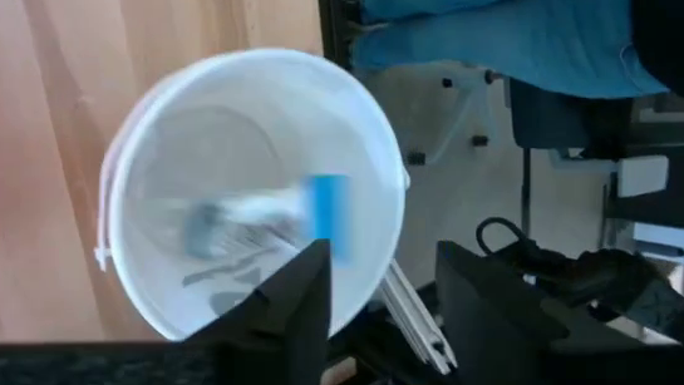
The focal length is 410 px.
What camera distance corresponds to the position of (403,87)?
1438mm

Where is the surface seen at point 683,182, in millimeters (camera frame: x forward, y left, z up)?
(2168, -1868, 55)

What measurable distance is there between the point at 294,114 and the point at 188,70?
0.092 meters

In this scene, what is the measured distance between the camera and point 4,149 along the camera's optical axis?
0.715 feet

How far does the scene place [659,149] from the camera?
1.151 meters

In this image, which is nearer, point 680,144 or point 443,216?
point 680,144

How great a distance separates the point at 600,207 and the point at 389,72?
2120 millimetres

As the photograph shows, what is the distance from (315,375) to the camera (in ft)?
0.271

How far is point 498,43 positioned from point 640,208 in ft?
7.748

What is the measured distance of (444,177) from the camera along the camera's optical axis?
5.512ft

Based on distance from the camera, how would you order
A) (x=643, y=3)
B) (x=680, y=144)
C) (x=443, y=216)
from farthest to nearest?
1. (x=443, y=216)
2. (x=680, y=144)
3. (x=643, y=3)

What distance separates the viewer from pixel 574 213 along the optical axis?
247.9cm

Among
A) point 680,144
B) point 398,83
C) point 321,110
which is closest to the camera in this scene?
point 321,110

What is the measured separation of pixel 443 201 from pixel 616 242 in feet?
6.851

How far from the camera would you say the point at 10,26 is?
21.3cm

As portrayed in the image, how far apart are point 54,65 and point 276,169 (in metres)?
0.146

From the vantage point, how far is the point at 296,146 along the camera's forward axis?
28.1cm

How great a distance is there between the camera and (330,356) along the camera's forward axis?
0.347m

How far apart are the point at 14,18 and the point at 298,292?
0.793 feet

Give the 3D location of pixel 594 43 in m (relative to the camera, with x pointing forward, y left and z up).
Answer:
(0.615, -0.391, 0.232)

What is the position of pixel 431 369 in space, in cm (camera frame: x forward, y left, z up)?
(29.9, -6.6, -13.0)

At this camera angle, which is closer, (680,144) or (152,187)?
(152,187)

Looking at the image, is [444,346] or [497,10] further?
[497,10]
